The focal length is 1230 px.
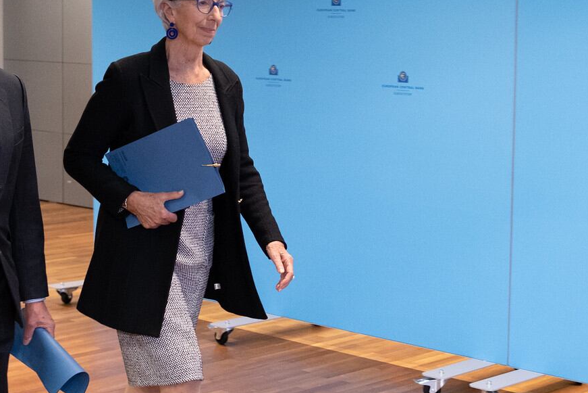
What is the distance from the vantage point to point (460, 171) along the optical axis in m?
5.77

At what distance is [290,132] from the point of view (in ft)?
21.5

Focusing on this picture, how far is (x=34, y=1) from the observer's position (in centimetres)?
1227

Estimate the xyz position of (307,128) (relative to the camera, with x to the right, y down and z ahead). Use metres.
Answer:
(0.07, -0.35, 6.47)

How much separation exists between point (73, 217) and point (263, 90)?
507 centimetres

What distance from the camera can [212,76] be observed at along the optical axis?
12.4 ft

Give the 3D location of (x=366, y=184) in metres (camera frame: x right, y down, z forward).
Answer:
(0.37, -0.06, 6.20)

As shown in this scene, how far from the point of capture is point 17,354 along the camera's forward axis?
140 inches

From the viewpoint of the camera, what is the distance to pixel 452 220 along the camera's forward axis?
584 centimetres

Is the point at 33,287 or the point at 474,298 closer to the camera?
the point at 33,287

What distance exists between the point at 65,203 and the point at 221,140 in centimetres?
877

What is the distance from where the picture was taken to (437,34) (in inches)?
229

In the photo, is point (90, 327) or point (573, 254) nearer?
point (573, 254)

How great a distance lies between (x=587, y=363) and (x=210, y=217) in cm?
239

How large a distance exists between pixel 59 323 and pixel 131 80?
3774 mm

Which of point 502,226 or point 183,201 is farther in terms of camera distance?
point 502,226

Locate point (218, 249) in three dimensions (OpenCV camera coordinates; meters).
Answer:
(-0.22, 0.16, 3.73)

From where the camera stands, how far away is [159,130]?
3615 mm

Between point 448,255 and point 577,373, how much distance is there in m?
0.85

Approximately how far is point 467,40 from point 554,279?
1.18 meters

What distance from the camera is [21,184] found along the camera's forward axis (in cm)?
347

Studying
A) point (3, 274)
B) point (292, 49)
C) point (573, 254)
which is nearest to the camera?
point (3, 274)

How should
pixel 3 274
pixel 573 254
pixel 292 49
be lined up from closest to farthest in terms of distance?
pixel 3 274 < pixel 573 254 < pixel 292 49
